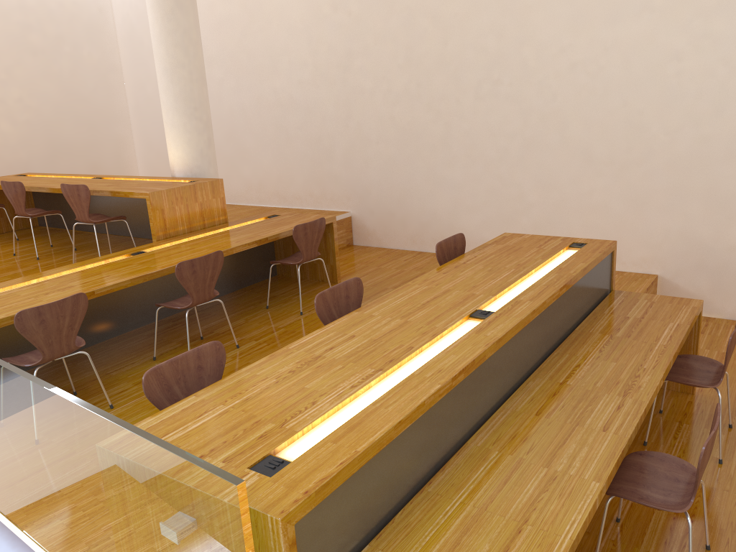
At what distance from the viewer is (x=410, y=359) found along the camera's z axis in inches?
98.8

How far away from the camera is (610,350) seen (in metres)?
3.19

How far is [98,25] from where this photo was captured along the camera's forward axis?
823 centimetres

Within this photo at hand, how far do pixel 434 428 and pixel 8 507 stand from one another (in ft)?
5.84

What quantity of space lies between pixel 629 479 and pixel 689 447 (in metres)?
1.08

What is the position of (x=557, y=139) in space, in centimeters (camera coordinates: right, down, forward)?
(164, -118, 552)

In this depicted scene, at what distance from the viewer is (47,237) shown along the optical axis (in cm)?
664

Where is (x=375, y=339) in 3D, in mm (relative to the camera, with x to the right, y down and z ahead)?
(32, 268, 2687)

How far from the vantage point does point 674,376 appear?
3.38 m

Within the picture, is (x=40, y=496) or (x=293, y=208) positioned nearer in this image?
(x=40, y=496)

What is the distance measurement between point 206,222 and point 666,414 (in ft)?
12.2

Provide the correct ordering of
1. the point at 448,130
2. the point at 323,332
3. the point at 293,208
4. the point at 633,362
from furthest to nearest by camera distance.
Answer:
the point at 293,208
the point at 448,130
the point at 633,362
the point at 323,332

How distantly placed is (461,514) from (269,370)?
89 cm

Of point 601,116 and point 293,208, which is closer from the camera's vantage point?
point 601,116

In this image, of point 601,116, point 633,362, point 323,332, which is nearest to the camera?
point 323,332

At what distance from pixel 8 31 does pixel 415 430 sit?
24.7 feet

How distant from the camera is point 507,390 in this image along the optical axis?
280cm

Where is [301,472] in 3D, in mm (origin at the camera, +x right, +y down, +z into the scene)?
(-184, 545, 1768)

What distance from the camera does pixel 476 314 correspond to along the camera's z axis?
2.93m

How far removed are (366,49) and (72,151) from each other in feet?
13.8

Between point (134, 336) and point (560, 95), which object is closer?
point (134, 336)

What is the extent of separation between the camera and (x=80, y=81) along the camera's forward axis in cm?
812

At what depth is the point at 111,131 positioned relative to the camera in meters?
8.54
